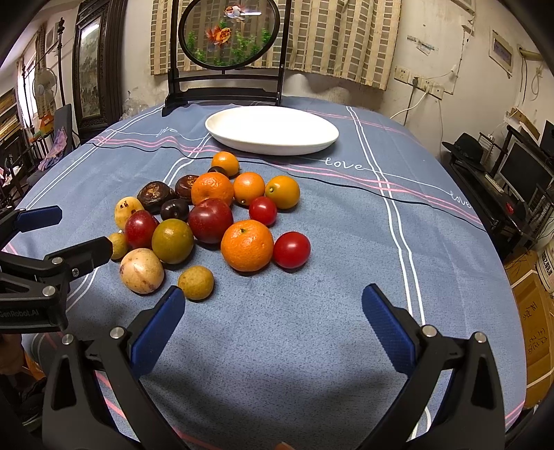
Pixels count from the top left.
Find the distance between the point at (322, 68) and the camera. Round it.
In this image, the depth of the point at (322, 68) is roughly 85 cm.

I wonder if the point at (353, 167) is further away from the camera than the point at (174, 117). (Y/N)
N

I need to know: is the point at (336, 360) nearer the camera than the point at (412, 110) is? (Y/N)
Y

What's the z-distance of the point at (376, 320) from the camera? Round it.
The point at (376, 320) appears at a camera distance of 9 cm.

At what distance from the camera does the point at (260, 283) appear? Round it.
The camera is separated from the point at (260, 283) by 17 cm.

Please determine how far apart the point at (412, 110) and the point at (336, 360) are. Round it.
The distance from the point at (412, 110) to the point at (336, 360) is 134 cm.

